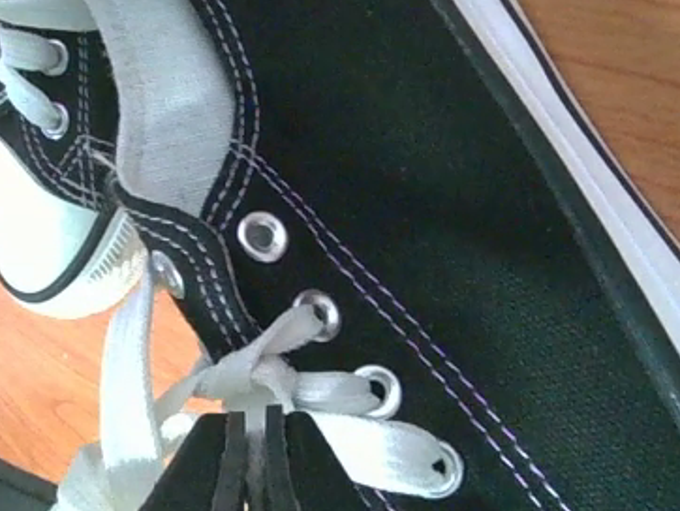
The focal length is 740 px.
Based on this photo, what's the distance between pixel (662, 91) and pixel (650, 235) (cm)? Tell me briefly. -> Just about 2.6 cm.
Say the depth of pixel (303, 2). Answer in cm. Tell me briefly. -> Somewhere near 13.6 cm.
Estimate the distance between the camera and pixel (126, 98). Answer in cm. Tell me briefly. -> Around 14.4 cm.
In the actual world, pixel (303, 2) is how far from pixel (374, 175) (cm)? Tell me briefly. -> Roughly 3.5 cm.
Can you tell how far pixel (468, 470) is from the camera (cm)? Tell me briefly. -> Maybe 13.2 cm.
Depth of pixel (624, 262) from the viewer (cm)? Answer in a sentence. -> That's 11.9 cm.
